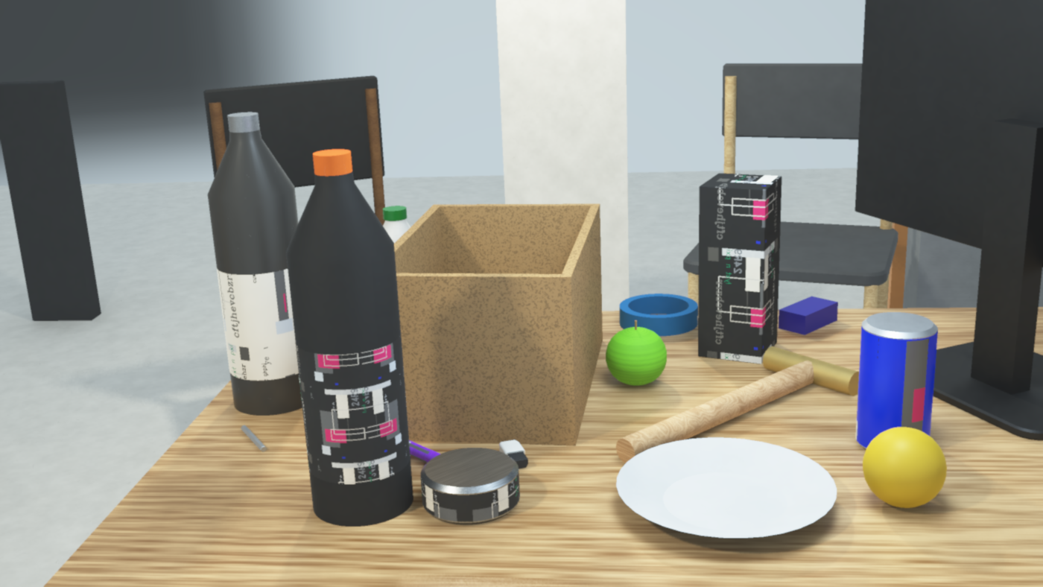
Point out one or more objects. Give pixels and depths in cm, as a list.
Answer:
- ball [904,467]: 90.8 cm
- plate [726,487]: 98.0 cm

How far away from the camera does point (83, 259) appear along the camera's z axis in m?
3.70

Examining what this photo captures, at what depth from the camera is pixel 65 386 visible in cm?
319.1

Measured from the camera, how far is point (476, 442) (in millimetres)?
1098

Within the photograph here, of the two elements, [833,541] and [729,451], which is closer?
[833,541]

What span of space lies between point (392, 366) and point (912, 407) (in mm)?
469

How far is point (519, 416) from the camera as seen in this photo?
1083mm

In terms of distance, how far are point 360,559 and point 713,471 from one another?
1.070 ft

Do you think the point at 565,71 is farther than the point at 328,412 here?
Yes

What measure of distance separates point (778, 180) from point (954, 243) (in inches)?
62.97

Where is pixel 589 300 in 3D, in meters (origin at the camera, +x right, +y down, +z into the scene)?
(0.073, 0.008, 1.204)

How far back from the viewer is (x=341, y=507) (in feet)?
3.10

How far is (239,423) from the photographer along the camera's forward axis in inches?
45.96

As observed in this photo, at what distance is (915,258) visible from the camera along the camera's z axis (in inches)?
107.29

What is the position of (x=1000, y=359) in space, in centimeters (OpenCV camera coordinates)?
(48.6, 6.7, 113.9)

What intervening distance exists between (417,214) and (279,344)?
3.92 metres

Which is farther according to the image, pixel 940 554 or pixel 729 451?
pixel 729 451

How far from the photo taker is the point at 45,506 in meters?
2.49
